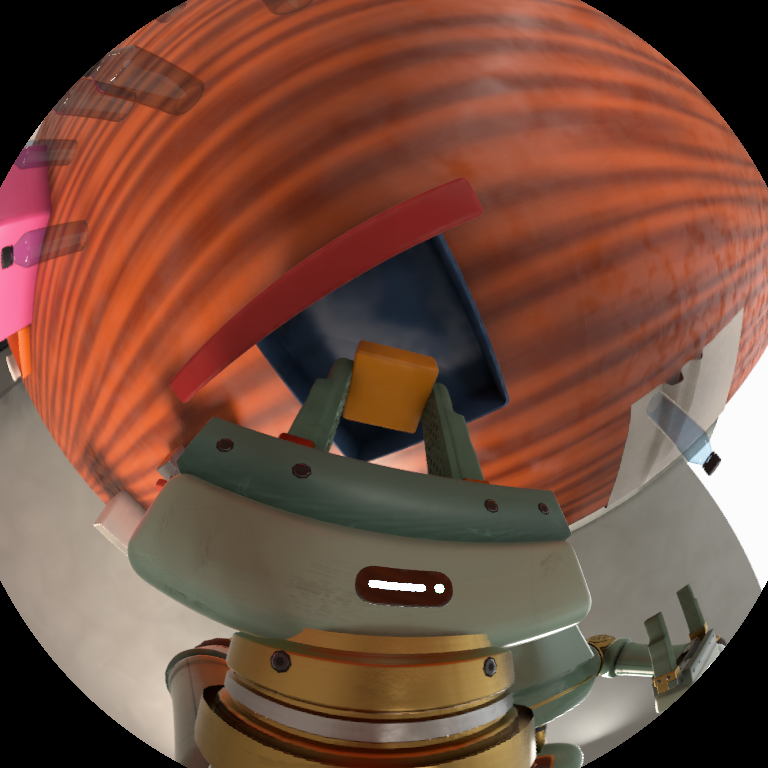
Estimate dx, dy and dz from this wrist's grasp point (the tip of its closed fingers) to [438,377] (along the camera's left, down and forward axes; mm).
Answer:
(-37, -5, 34)

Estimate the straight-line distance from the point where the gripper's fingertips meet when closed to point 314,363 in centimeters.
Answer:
6.5

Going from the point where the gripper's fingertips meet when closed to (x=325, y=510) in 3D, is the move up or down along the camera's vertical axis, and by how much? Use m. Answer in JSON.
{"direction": "down", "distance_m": 0.026}

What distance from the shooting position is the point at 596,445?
24.0 cm

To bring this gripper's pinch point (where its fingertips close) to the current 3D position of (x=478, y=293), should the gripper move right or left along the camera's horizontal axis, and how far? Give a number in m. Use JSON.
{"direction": "right", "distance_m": 0.065}

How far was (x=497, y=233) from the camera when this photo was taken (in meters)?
0.15

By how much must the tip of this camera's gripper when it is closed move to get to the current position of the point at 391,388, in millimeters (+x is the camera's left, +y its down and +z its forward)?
(-1, 2, -12)

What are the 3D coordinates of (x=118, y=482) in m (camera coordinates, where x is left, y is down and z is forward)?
(0.691, 0.256, 0.385)

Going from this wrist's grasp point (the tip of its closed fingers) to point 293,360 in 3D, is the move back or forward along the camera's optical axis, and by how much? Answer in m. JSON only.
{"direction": "forward", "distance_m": 0.029}

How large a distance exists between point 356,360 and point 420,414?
0.05m

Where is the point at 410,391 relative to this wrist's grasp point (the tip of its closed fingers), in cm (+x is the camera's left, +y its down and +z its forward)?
(-1.1, 0.3, -1.2)

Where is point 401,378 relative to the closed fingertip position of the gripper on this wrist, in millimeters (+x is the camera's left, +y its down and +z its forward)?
(-6, -4, -16)

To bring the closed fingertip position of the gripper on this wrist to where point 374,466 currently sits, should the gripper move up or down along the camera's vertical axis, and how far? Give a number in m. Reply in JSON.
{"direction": "down", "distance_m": 0.021}

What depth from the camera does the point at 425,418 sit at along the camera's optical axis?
14.1cm

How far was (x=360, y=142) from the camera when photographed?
12.1 centimetres

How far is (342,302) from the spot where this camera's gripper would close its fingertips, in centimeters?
6.2

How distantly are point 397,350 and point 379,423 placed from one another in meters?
0.04

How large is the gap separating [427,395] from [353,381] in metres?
0.04

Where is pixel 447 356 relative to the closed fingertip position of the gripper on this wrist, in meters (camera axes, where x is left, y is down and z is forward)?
(-0.042, -0.020, 0.025)

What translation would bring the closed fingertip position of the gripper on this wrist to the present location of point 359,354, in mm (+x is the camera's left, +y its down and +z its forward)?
(15, -16, -21)
